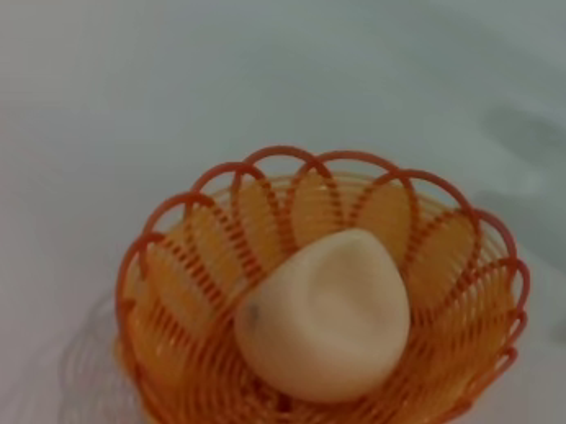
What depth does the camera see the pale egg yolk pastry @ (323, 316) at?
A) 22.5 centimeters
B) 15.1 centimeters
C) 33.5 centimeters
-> C
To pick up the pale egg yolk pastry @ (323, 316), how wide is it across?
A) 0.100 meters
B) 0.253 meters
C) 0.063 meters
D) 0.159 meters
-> C
